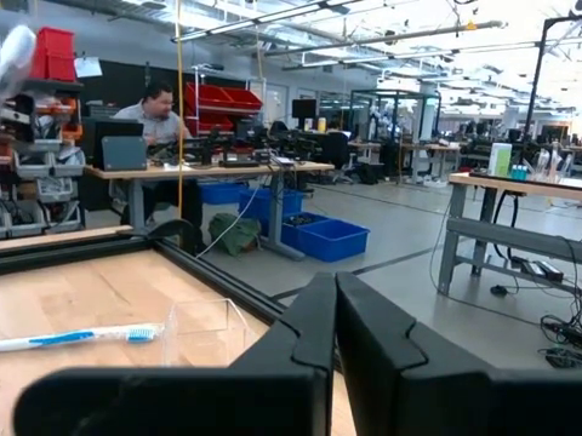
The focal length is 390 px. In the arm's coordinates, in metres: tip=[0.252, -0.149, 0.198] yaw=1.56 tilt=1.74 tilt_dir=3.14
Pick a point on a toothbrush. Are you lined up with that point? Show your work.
Toothbrush: pixel (138, 333)
Spot straight below the gripper: below the image
Error right in the image ≈ -0.178 m
Error up in the image ≈ 0.302 m
Image right, in the arm's axes = (cos(yaw), sin(yaw)) = (cos(1.56), sin(1.56)) = (0.011, 1.000)
Image up, in the arm's axes = (-sin(yaw), cos(yaw)) = (-1.000, 0.011)
Move = error right × image right + error up × image up = -0.178 × (0.011, 1.000) + 0.302 × (-1.000, 0.011) = (-0.304, -0.175) m
New position = tip + move = (0.252, -0.149) + (-0.304, -0.175) = (-0.052, -0.324) m
Length of the move = √((-0.304)² + (-0.175)²) = 0.351 m
Lined up (within 0.02 m)? 0.351 ≥ 0.02, so no
